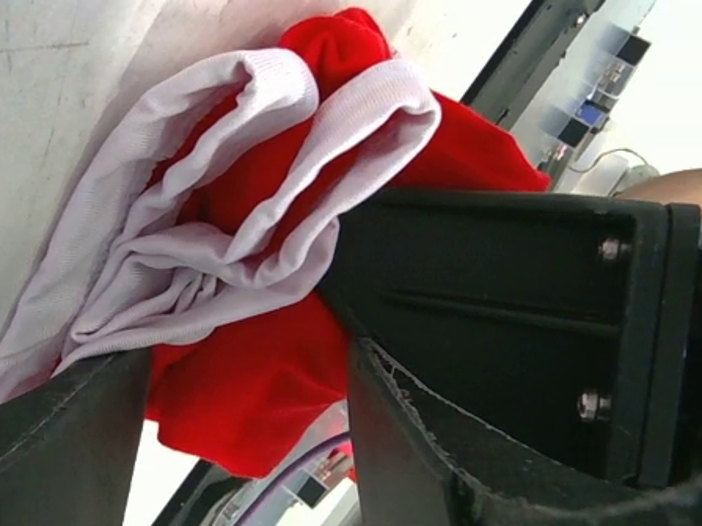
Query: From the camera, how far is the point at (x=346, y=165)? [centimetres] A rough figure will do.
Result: 12
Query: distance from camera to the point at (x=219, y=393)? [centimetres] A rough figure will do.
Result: 15
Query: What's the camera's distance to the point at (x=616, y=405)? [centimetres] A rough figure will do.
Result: 13
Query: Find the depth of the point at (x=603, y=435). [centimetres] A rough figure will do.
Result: 13
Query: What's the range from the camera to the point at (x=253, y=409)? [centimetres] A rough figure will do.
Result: 16
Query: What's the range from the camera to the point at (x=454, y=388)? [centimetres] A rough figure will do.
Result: 15
